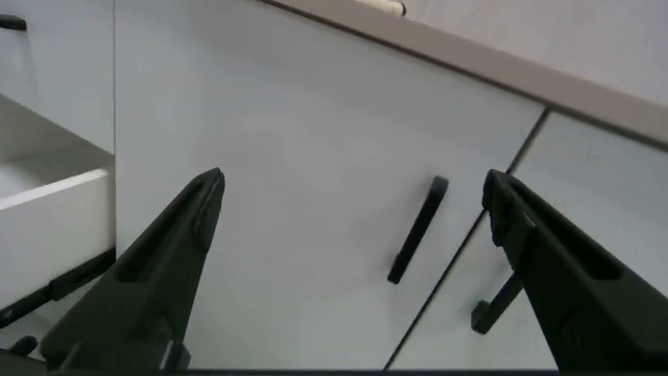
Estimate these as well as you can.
In terms of distance to the camera, which is greater: the spot at column 539, row 132 or the closed cabinet door located at column 292, row 157?

The closed cabinet door located at column 292, row 157 sits farther back.

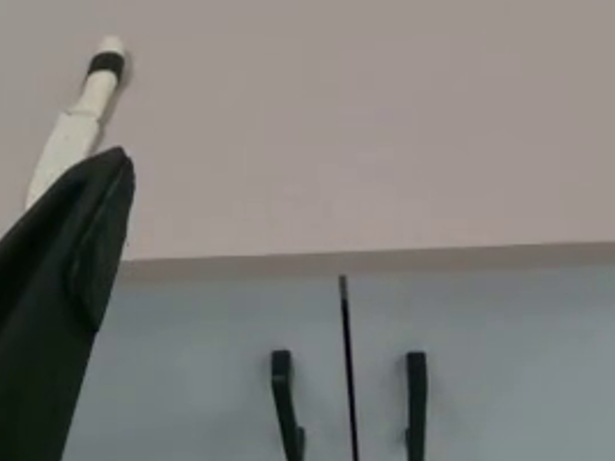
In terms of distance to the camera, which is greater: the spot at column 104, row 26 or the knife located at column 77, row 123?

The spot at column 104, row 26 sits farther back.

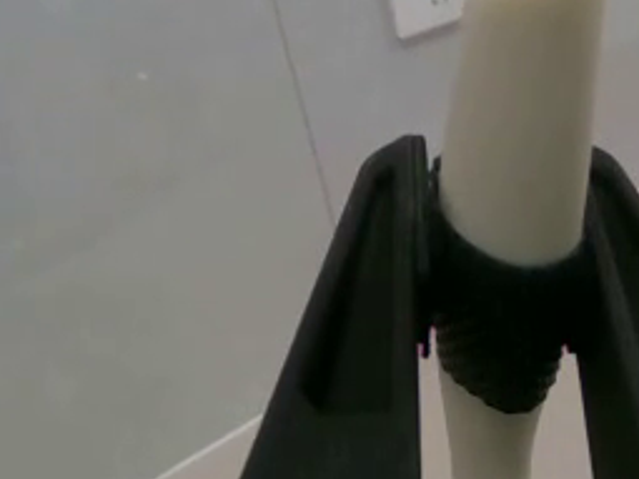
In terms of distance to the camera, which is greater: the spot at column 181, row 465 or the spot at column 392, row 229?

The spot at column 181, row 465 sits farther back.

